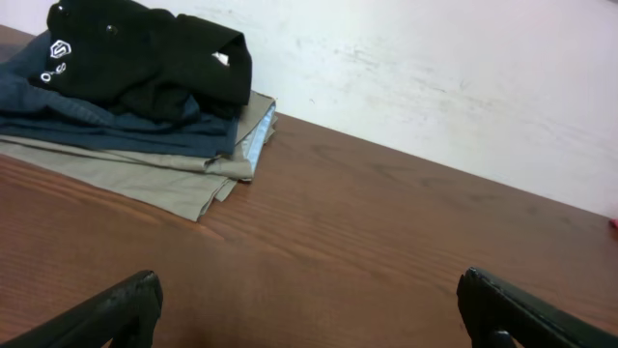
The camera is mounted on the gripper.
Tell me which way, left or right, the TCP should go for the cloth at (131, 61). Left
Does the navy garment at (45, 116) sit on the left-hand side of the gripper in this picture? Yep
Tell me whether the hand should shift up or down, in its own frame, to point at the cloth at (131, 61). Up
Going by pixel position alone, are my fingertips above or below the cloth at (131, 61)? Below
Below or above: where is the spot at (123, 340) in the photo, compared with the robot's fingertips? Below
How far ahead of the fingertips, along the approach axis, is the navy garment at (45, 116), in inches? 9.3 inches
